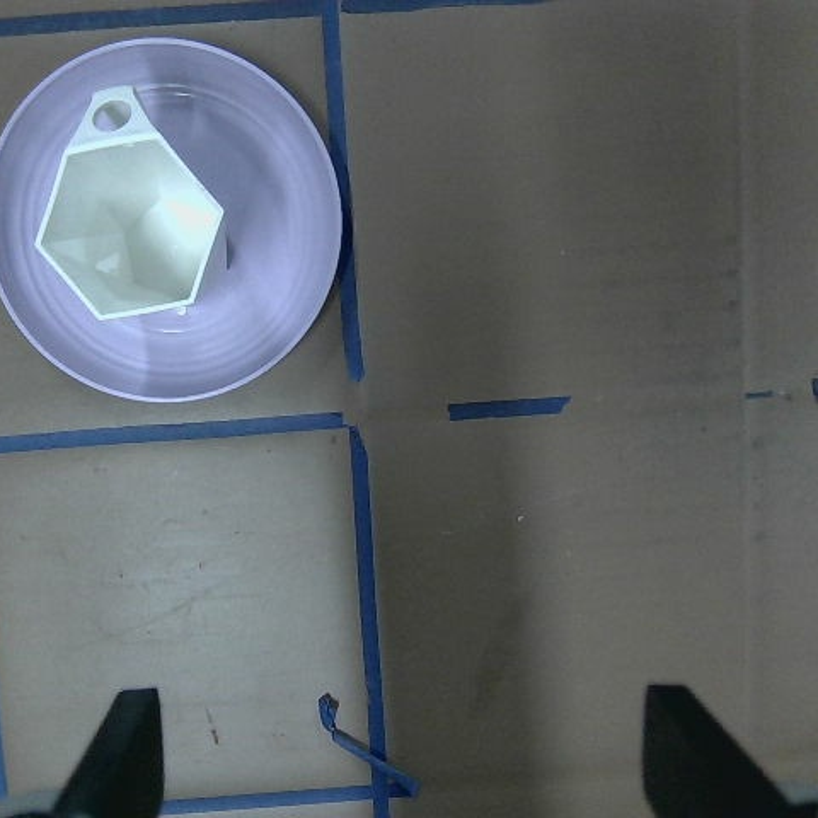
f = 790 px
What is the fingertip distance to the plate at column 282, row 314? A rough figure will do.
=> approximately 327 mm
What is the fingertip distance to the cup at column 128, row 230? A rough figure will do.
=> approximately 356 mm
